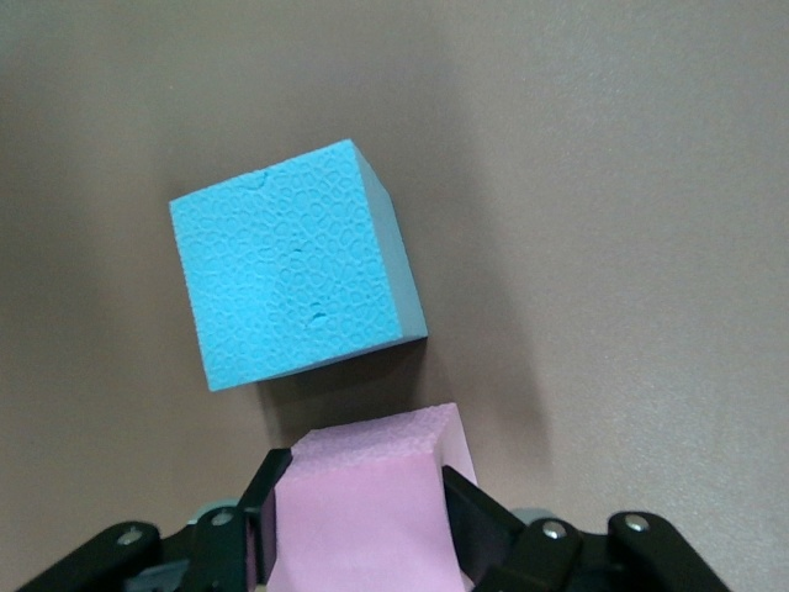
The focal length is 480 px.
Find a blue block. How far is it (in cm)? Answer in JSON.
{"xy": [296, 265], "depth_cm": 13.9}
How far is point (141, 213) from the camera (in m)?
0.222
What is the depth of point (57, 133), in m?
0.238
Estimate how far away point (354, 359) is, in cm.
19.4
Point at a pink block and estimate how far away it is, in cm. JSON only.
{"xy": [365, 513], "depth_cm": 13.2}
